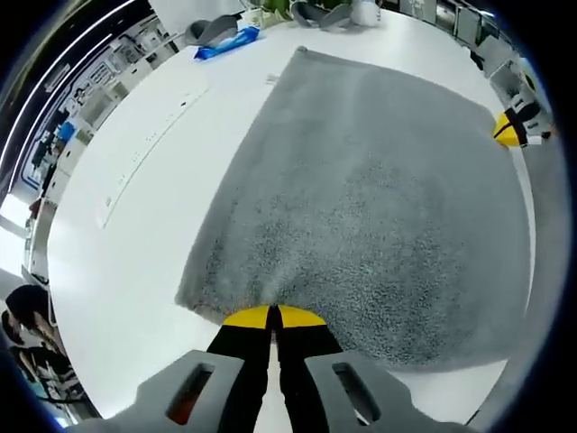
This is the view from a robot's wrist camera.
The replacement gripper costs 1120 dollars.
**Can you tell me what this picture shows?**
A fisheye view looks down past a gripper with yellow tips at a grey cloth spread on a white table, in what looks like a busy indoor workspace.

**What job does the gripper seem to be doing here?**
It seems to be handling a cloth on the table, perhaps to fold it or smooth it out.

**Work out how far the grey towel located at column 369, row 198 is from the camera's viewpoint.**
Approx. 5.0 in

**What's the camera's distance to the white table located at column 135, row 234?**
Approx. 6.8 in

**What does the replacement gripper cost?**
1120 dollars

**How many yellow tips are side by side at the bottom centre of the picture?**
There are two yellow tips there.

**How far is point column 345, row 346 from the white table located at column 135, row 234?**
Approx. 9.1 in

